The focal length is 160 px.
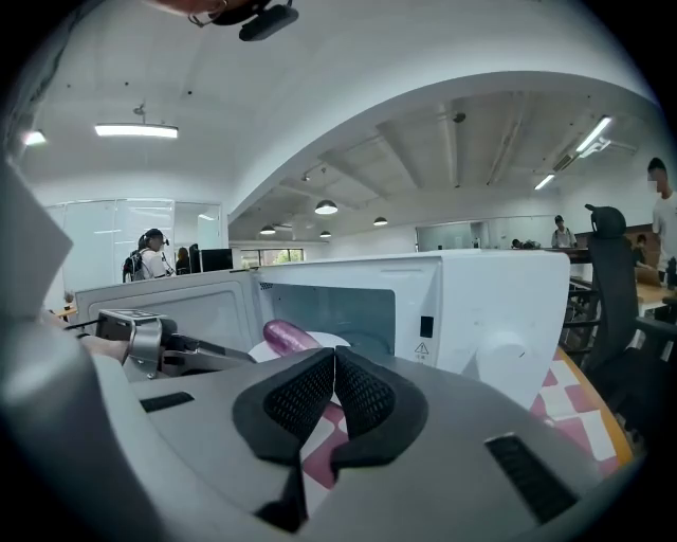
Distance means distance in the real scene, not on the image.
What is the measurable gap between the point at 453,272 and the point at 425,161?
4.895 metres

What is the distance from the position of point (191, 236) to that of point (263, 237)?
2683mm

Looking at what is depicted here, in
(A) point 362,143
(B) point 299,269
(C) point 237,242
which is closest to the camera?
(B) point 299,269

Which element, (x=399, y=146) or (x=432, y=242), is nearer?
(x=399, y=146)

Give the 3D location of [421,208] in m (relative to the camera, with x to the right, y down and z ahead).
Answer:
(2.744, -1.949, 4.739)

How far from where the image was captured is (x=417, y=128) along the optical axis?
2437 millimetres

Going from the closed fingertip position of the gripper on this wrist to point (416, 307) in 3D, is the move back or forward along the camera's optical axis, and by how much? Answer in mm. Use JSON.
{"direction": "forward", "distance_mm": 37}

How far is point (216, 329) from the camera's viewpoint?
0.834 feet

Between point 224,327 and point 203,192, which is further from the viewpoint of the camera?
point 203,192

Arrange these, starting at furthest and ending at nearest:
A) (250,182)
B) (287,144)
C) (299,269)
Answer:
(250,182)
(287,144)
(299,269)

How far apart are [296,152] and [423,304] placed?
1.877 metres

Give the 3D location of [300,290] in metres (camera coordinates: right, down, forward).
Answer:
(-0.105, 0.066, 0.442)

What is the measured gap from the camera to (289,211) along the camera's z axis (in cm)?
488.1

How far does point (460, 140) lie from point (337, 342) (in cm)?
441.3

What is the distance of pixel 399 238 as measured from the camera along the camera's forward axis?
16.587 ft

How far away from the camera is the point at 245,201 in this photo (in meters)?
2.377

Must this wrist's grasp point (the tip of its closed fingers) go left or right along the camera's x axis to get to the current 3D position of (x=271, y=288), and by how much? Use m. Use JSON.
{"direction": "left", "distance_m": 0.144}

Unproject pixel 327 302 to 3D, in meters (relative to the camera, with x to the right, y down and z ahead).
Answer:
(-0.035, 0.114, 0.511)

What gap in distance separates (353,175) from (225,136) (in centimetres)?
309.8

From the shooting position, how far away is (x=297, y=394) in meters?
0.067

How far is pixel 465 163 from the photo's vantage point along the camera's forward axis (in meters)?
3.069

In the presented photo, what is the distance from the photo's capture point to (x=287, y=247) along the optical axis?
17.679 feet

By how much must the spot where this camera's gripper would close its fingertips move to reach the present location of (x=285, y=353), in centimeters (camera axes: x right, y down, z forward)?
(-6.7, 6.8, 9.7)

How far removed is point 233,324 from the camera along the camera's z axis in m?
0.282

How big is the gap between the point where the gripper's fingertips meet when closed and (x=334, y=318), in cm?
41.7

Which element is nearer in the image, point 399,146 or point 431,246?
point 399,146

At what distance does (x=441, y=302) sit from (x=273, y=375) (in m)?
0.118
